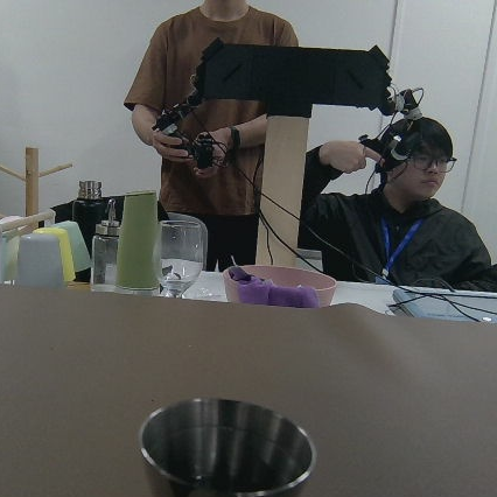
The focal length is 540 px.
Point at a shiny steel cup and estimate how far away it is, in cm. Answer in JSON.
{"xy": [230, 463], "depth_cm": 17.1}
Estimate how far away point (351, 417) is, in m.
0.42
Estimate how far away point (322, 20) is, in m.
2.43
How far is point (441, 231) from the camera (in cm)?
166.8
